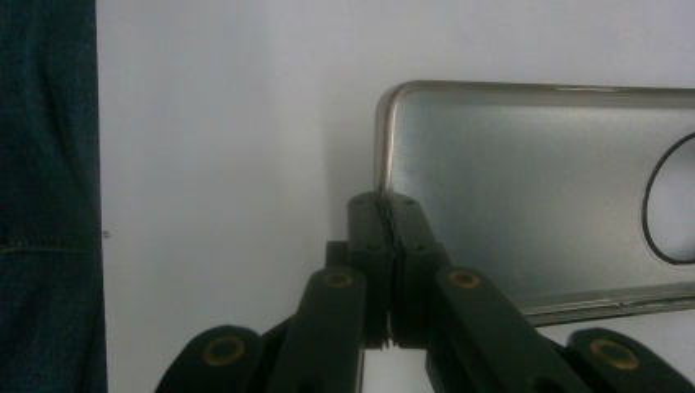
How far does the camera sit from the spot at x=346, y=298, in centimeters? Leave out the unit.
6.5
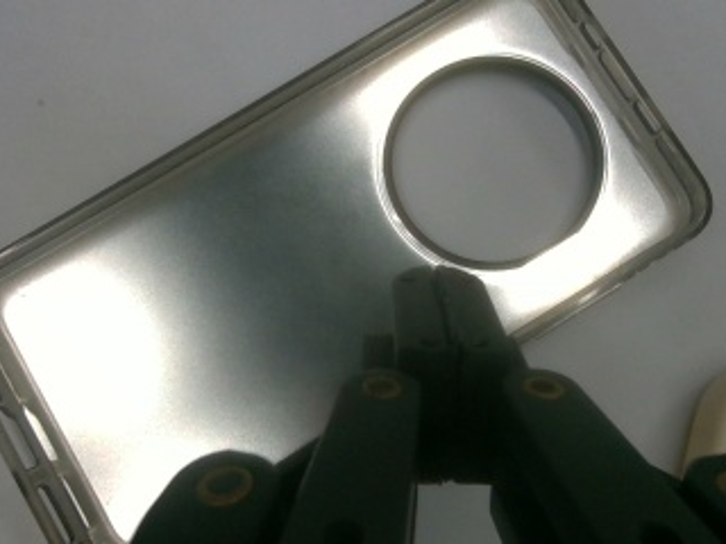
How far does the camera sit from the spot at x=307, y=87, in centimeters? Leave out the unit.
12.9
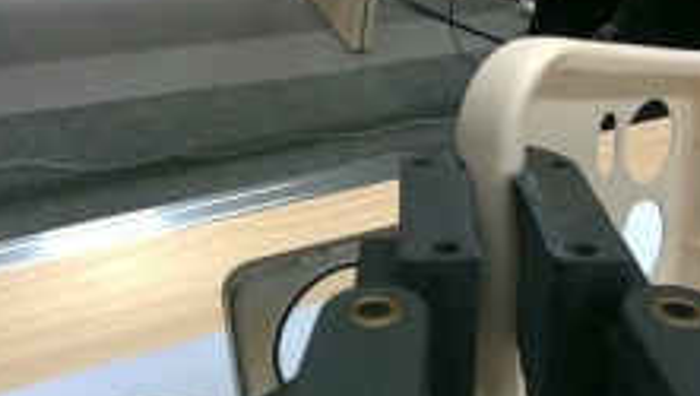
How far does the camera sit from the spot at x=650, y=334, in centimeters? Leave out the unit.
6.6
